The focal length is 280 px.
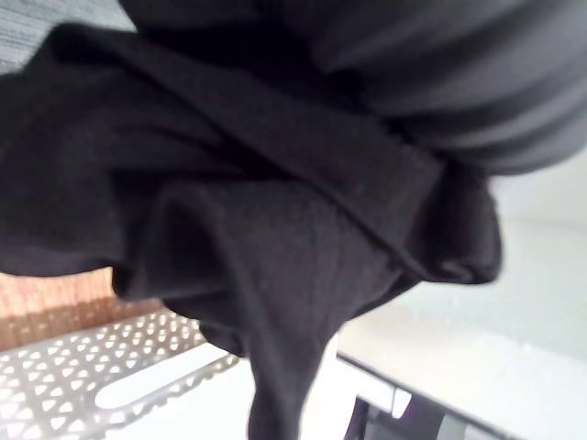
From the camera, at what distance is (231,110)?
0.193 ft

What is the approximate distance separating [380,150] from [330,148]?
0.038ft

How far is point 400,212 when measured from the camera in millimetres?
67

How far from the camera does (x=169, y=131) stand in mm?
60

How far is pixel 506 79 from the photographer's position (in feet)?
0.15

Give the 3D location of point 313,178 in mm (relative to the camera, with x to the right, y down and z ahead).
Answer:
(3, -11, 61)

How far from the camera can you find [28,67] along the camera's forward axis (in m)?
0.06

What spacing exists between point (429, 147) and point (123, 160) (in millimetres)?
66

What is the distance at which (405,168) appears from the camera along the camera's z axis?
65 millimetres

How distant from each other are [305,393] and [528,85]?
0.239ft

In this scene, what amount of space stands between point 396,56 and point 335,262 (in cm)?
4.0

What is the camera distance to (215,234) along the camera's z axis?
5.3cm

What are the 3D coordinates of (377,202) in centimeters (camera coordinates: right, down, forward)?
(1.8, -0.6, 6.4)

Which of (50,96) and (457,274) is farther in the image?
(457,274)

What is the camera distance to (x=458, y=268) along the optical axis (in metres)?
0.07

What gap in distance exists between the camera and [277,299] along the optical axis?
0.06 meters

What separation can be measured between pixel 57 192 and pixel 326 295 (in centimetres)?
5.8

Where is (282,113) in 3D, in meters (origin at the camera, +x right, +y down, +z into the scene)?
(-0.004, -0.025, 0.060)

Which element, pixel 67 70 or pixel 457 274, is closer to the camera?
pixel 67 70
